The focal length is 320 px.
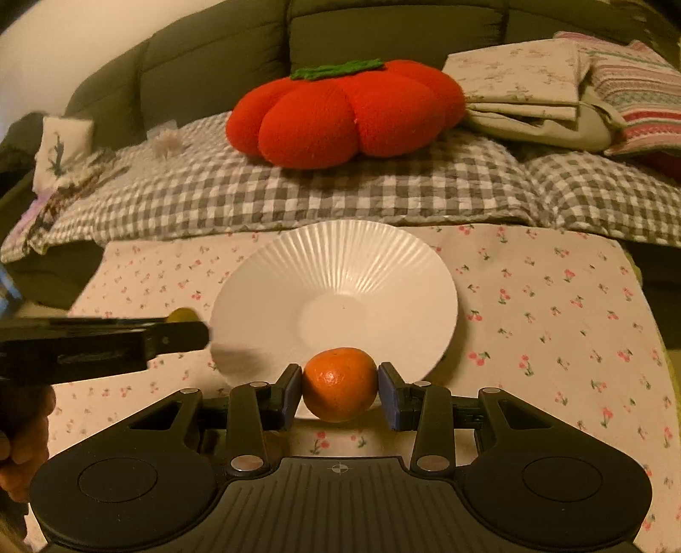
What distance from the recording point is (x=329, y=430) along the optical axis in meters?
0.23

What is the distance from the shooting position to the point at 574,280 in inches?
10.76

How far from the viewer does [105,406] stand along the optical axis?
0.854 feet

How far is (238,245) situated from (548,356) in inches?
14.95

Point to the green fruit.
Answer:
(182, 315)

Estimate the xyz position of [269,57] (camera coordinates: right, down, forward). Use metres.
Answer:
(-0.207, -0.669, 0.697)

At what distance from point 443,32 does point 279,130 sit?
0.60 metres

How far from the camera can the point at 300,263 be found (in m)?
0.33

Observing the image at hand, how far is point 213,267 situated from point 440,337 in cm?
29.0

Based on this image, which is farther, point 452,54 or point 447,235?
point 452,54

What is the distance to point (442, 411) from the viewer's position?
7.8 cm

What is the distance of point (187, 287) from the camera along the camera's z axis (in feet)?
1.20

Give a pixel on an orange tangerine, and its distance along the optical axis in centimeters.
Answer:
(339, 384), 12.1 centimeters

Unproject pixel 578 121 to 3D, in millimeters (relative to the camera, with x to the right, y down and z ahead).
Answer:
(370, -271, 339)

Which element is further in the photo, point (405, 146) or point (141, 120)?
point (141, 120)

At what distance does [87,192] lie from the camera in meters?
0.66

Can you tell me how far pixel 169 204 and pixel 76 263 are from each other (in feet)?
1.33

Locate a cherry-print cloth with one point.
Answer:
[553,306]

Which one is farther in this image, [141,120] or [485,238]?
[141,120]

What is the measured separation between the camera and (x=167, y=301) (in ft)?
1.17
